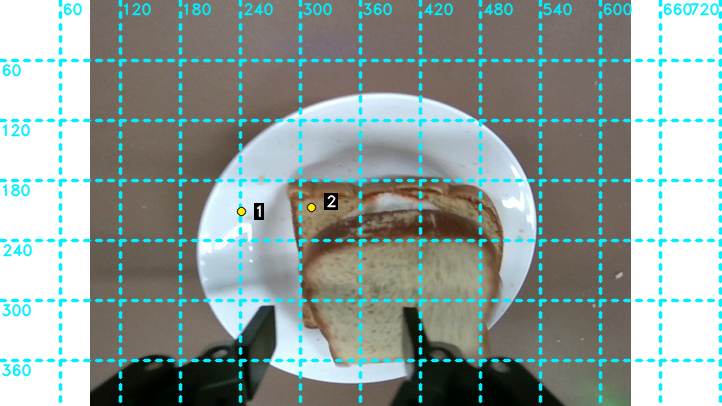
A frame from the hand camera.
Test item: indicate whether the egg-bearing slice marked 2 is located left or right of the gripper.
Left
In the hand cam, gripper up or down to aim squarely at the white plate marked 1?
Up
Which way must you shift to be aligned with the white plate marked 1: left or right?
Left
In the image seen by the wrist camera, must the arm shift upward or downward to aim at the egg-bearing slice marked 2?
Up
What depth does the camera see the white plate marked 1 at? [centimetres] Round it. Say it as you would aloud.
Twenty centimetres
